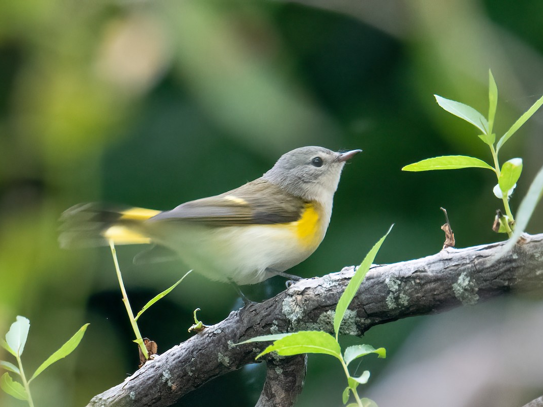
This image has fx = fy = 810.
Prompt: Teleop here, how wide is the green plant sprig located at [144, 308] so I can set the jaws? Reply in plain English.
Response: Looks like 28 mm.

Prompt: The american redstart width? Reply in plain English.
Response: Just about 42 mm.

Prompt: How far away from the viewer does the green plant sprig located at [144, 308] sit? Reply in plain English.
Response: 288 mm from the camera.

